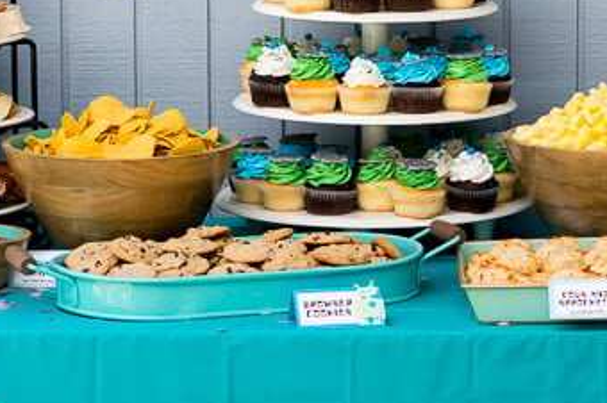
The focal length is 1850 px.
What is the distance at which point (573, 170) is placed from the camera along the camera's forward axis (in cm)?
355

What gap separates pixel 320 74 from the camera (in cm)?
369

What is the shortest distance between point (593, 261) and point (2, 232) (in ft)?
3.77

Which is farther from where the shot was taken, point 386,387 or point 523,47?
point 523,47

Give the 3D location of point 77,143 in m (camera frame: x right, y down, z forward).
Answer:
(-0.44, -0.11, 3.63)

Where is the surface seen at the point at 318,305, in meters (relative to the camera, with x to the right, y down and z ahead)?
(0.03, 0.18, 3.25)

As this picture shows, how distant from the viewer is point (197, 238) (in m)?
3.49

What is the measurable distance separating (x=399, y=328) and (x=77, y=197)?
748 millimetres

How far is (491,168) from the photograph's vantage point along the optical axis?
3.73 metres

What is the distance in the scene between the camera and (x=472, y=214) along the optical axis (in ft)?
12.2

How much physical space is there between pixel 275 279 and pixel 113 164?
46 centimetres

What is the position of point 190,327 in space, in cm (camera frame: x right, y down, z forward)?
(-20, 22, 326)

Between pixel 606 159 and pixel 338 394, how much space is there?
2.42 feet

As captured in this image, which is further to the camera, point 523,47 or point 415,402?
point 523,47

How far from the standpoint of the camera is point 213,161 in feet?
12.0

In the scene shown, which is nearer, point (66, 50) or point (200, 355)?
point (200, 355)

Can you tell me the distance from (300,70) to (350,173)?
0.77 feet

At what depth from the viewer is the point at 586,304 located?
3170 millimetres

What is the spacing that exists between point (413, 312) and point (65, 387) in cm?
63

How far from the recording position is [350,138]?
13.9 ft

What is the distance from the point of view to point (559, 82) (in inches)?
165
